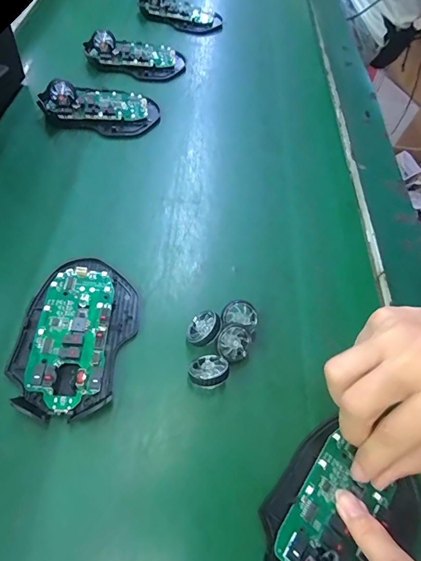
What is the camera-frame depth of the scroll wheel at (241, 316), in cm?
25.7
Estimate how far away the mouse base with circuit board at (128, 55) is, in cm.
42.9
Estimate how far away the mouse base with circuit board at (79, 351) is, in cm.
24.2
